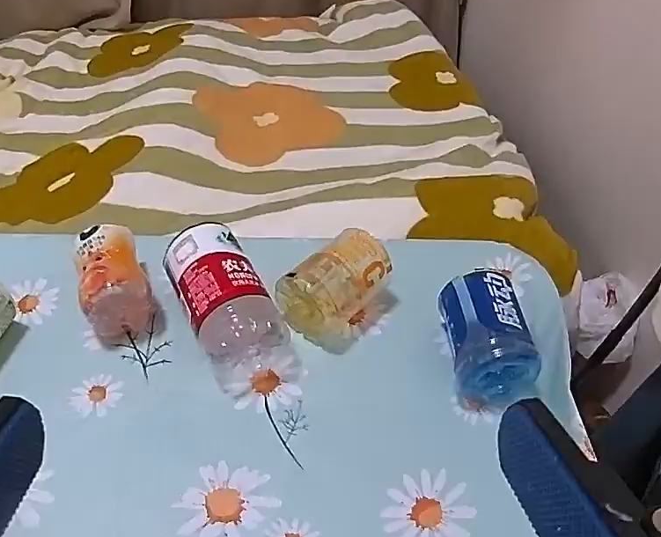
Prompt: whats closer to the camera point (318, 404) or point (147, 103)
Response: point (318, 404)

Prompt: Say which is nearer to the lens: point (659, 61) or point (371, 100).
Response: point (659, 61)

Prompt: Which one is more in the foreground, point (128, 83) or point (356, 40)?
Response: point (128, 83)

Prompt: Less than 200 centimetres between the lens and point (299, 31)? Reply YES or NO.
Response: YES

